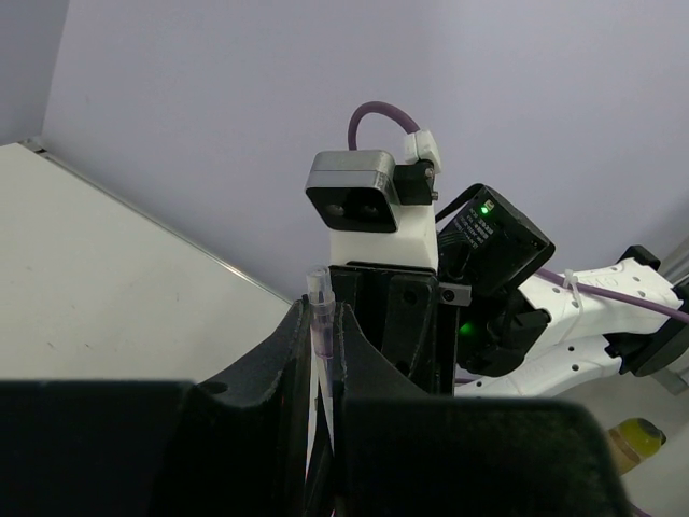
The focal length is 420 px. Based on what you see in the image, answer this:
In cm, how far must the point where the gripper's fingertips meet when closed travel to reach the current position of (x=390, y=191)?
7.7

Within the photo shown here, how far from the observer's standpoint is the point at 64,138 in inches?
28.90

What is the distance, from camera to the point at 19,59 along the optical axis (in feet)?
2.008

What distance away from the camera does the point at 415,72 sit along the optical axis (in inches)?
24.09

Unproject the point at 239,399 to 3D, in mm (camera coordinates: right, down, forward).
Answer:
(-16, 22, 67)

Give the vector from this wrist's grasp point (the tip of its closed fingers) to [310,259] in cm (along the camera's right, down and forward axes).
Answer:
(-5.4, -2.2, 62.6)

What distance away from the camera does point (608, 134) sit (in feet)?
2.016

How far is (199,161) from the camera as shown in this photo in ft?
2.357

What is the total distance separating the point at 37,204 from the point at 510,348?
659 millimetres

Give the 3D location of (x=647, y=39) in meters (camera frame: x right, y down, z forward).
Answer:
(0.406, -0.296, 0.556)

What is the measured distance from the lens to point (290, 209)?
73.6cm

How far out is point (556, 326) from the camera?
353 millimetres

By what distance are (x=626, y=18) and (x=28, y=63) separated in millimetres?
850

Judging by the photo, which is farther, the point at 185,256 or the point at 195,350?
the point at 185,256

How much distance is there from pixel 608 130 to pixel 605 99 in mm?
46

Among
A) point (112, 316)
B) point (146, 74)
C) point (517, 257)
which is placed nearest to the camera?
point (517, 257)

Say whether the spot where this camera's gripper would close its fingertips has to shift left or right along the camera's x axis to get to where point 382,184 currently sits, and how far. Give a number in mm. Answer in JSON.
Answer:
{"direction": "right", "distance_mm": 24}

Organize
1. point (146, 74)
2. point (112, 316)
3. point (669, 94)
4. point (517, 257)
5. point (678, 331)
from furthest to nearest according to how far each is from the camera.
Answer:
1. point (146, 74)
2. point (669, 94)
3. point (112, 316)
4. point (678, 331)
5. point (517, 257)

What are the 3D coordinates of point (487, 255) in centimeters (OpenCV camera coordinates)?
(9.2, -0.4, 26.9)

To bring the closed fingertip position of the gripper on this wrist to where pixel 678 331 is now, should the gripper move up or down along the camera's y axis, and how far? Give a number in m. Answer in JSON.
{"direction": "down", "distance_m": 0.051}

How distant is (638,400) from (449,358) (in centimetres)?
85.2

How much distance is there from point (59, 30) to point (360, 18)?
0.467 m

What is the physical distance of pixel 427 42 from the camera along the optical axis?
0.592 m

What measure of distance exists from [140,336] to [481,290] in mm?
443

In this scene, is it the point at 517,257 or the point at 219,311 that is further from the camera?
the point at 219,311

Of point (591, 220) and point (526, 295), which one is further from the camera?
point (591, 220)

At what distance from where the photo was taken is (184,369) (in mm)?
535
